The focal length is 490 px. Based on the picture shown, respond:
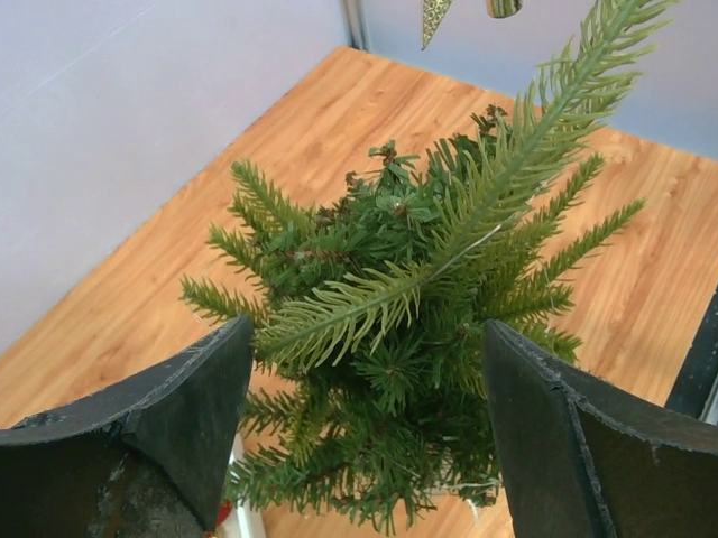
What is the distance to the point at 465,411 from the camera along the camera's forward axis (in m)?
0.21

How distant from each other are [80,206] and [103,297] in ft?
0.41

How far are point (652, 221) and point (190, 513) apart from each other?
64.8 centimetres

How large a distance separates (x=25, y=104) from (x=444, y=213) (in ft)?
1.95

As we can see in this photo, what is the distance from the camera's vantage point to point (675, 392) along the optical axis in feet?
1.60

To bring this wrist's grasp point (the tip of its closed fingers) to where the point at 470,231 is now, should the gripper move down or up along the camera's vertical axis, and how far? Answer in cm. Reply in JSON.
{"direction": "up", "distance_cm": 3.0}

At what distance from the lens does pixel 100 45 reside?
58.4 cm

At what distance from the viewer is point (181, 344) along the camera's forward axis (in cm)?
61.2

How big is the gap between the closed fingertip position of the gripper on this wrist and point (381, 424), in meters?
0.08

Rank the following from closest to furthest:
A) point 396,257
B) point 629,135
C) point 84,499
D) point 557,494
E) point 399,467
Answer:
point 84,499, point 557,494, point 396,257, point 399,467, point 629,135

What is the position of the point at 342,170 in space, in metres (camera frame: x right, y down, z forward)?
(-0.024, -0.147, 0.728)

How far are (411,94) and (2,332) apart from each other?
2.250 ft

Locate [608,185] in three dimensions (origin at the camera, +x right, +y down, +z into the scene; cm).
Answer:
(33.2, -11.1, 63.5)

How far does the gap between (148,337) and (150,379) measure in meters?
0.58

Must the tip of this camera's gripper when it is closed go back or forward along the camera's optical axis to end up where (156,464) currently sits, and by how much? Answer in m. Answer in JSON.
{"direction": "back", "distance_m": 0.066}

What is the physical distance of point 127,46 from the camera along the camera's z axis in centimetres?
60.8

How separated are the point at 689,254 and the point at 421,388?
20.45 inches

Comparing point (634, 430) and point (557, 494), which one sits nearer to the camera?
point (634, 430)

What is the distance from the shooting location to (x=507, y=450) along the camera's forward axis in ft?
0.40

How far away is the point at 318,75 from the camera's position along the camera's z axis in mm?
868

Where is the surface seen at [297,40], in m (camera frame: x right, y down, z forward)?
(-0.103, -0.388, 0.827)

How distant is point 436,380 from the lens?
0.19 metres

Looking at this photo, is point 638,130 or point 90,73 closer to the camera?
point 90,73

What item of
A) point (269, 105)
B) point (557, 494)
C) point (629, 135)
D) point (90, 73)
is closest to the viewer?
point (557, 494)

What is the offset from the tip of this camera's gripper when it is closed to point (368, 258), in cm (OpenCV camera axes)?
(0.1, -2.3, 2.0)

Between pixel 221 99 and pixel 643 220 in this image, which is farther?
pixel 221 99

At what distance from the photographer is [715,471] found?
0.05m
